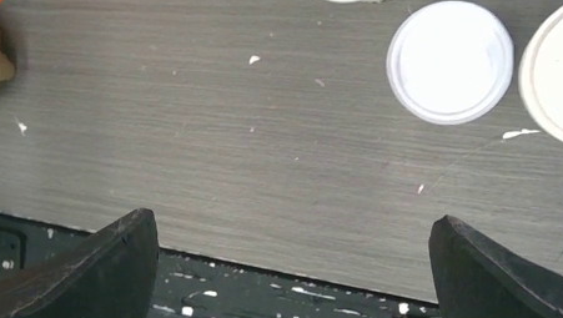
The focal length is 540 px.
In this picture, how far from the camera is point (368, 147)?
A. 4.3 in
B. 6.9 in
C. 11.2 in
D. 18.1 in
D
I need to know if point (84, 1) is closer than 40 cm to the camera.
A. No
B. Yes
A
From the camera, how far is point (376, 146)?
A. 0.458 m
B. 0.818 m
A
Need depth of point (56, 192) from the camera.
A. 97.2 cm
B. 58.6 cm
B
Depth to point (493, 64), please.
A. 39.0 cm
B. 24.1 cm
A
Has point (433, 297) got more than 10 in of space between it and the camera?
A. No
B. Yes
B
